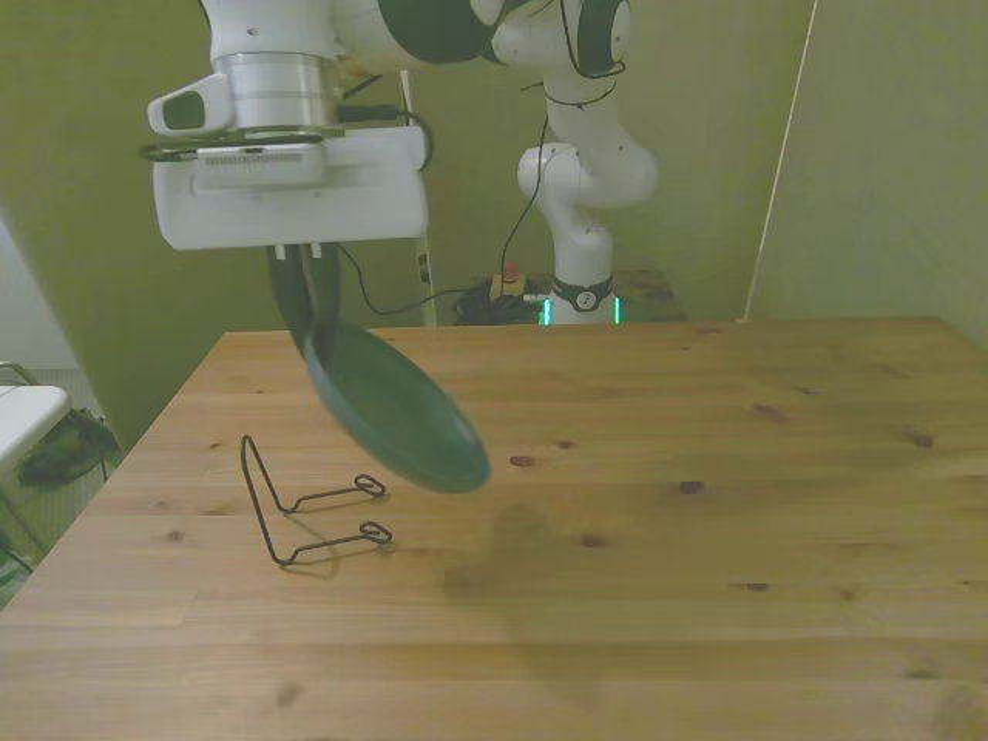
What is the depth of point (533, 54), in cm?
77.9
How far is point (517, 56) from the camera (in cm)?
79.4
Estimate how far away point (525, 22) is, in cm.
75.0
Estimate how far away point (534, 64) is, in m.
0.80
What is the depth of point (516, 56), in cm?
79.5
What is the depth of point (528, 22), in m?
0.75
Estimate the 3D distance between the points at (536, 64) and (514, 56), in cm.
3.1
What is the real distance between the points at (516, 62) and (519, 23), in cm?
5.9
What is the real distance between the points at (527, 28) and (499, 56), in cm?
6.6
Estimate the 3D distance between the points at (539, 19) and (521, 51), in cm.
5.2
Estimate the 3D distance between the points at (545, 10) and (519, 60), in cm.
8.3
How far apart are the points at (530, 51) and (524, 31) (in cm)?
2.5
